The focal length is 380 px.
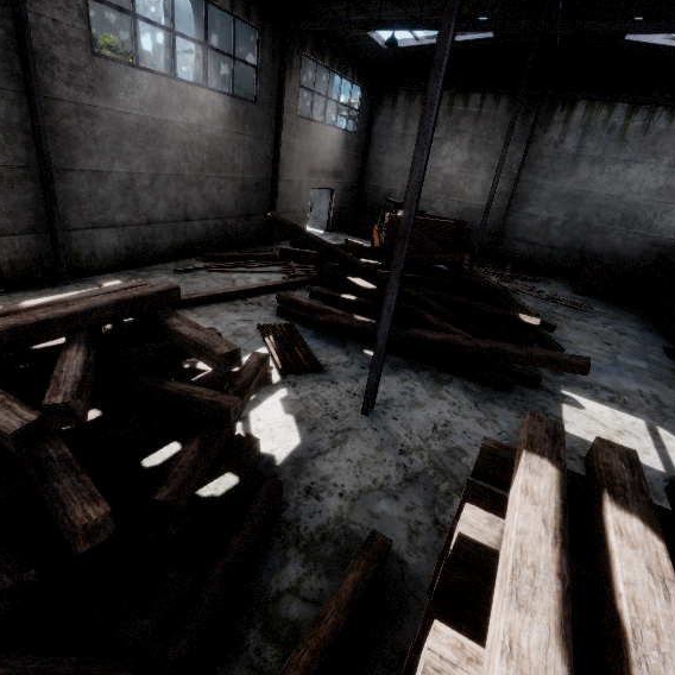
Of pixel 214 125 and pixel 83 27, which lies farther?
pixel 214 125

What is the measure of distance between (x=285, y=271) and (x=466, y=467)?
8731mm

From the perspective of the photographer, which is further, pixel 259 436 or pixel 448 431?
pixel 448 431

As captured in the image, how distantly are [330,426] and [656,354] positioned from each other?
994cm

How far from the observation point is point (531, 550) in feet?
5.88

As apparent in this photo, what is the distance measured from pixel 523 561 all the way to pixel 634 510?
89 cm

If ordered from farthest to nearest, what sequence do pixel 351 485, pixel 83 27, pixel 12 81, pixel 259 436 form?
pixel 83 27, pixel 12 81, pixel 259 436, pixel 351 485

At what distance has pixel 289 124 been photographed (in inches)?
568

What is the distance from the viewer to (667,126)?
48.9 feet

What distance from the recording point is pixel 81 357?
132 inches

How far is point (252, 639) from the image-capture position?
3066mm

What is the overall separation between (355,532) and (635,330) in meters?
12.3

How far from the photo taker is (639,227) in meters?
16.3

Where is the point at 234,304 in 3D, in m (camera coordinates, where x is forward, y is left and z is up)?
(9.27, 2.52, 0.80)

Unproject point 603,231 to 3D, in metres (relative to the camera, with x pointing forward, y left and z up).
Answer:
(16.93, -11.85, 4.76)

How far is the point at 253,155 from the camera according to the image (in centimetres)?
1329

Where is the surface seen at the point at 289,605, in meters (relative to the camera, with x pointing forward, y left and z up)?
(3.33, 0.42, -2.33)

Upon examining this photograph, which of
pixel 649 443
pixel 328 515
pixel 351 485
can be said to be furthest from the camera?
pixel 649 443

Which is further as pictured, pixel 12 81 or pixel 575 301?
pixel 575 301

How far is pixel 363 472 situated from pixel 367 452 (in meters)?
0.39

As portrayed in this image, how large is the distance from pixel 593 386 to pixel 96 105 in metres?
12.5

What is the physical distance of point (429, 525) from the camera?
14.0ft

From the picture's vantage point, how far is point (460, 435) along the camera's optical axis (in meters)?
5.85
